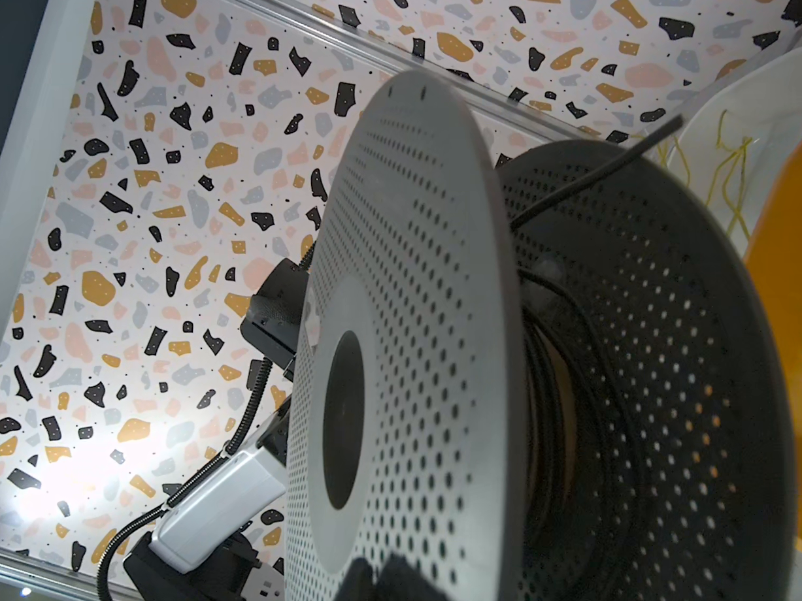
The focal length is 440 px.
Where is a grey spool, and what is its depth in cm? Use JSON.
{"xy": [408, 483], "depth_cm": 8.4}
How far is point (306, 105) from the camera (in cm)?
79.8
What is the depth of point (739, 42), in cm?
50.4
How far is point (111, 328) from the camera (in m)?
0.811
